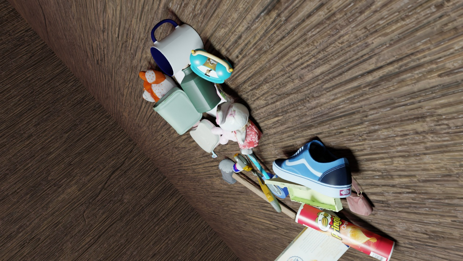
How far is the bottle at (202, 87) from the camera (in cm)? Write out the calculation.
Opposite edges: (185, 68), (212, 109)
Physical span across the line of sight ≈ 12.5 cm
Apparent span = √((212 − 185)² + (109 − 68)²) = 49 px
Focal length ≈ 330 px
Depth = focal length × physical span ÷ apparent span = 330 × 12.5 ÷ 49 = 84.2 cm
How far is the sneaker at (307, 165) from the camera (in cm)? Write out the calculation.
Opposite edges: (272, 162), (350, 192)
Physical span across the line of sight ≈ 18.1 cm
Apparent span = √((350 − 272)² + (192 − 162)²) = 84 px
Depth = focal length × physical span ÷ apparent span = 330 × 18.1 ÷ 84 = 71.1 cm
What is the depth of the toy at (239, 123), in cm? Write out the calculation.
Opposite edges: (215, 84), (250, 154)
Physical span across the line of sight ≈ 19.4 cm
Apparent span = √((250 − 215)² + (154 − 84)²) = 78 px
Depth = focal length × physical span ÷ apparent span = 330 × 19.4 ÷ 78 = 82.1 cm
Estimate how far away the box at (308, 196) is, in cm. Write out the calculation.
Opposite edges: (264, 181), (342, 208)
Physical span across the line of sight ≈ 20.4 cm
Apparent span = √((342 − 264)² + (208 − 181)²) = 83 px
Depth = focal length × physical span ÷ apparent span = 330 × 20.4 ÷ 83 = 81.1 cm
